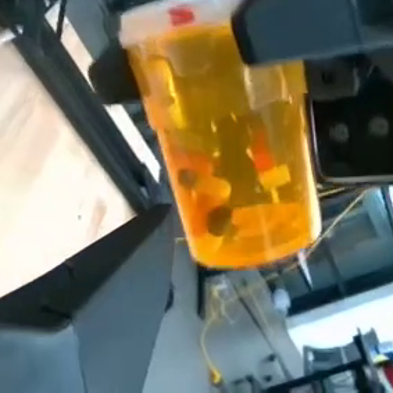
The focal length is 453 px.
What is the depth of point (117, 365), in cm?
7.2
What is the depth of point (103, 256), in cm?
7.7
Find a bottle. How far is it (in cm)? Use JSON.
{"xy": [232, 157], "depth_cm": 11.4}
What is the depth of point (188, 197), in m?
0.120
